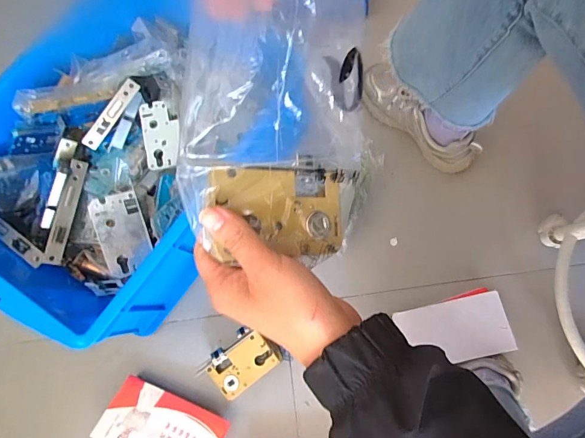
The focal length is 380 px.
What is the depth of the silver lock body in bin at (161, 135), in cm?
61.0
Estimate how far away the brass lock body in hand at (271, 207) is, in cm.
25.2
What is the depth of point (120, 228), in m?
0.568
